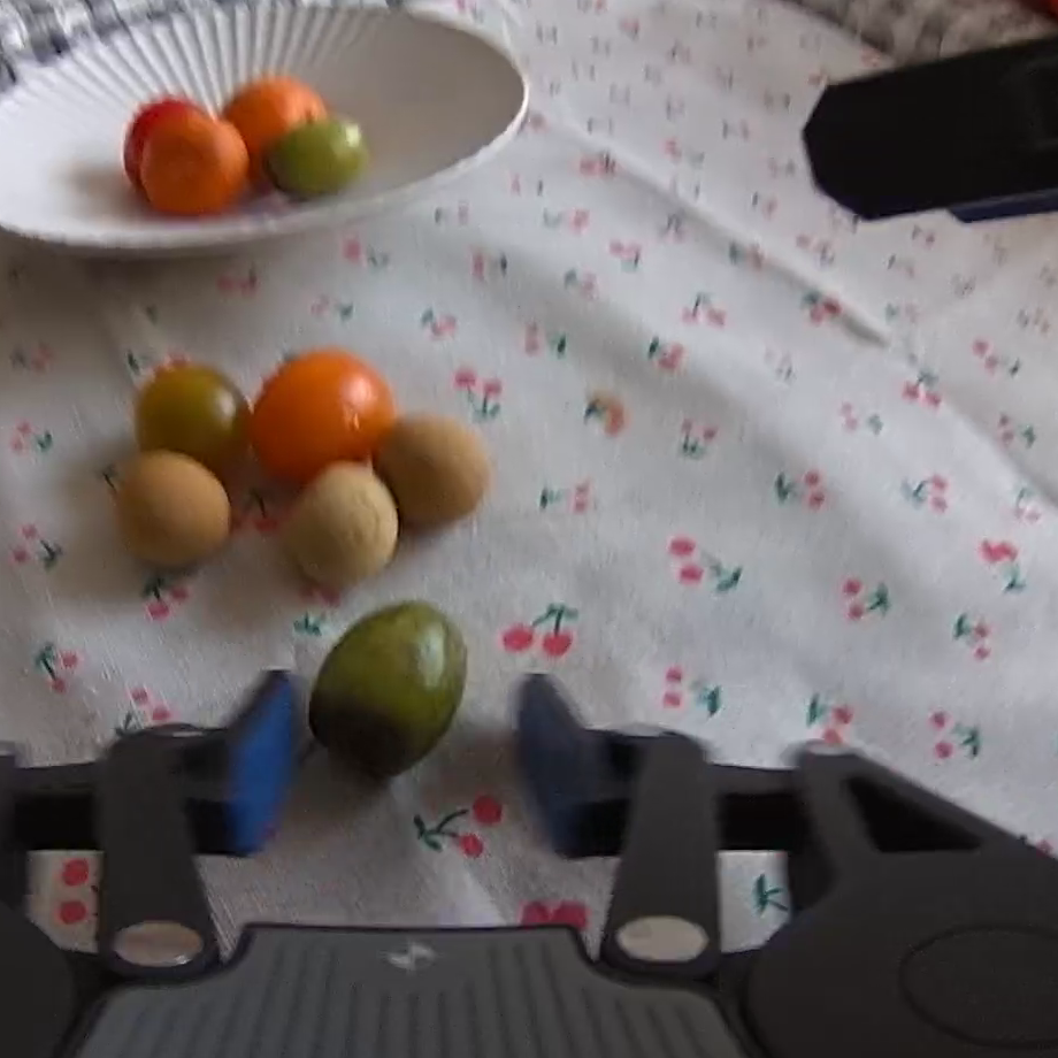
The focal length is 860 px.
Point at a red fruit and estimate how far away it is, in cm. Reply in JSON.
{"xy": [167, 108], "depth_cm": 28.5}
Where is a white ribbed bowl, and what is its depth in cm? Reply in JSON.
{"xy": [435, 98], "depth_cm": 31.4}
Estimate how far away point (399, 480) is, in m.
0.20
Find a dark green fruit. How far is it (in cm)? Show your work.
Pixel: (391, 684)
Edge pixels: (343, 759), (440, 613)
Size in pixels = √((440 − 343)² + (759 − 613)²) = 175 px
Physical size ≈ 3.3 cm
Distance from the camera = focal length × physical size ÷ size in pixels = 860 × 3.3 ÷ 175 = 16.2 cm
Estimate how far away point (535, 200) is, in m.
0.31
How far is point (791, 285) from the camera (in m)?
0.27
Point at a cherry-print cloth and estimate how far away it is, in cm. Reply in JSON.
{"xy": [991, 508], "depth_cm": 20.2}
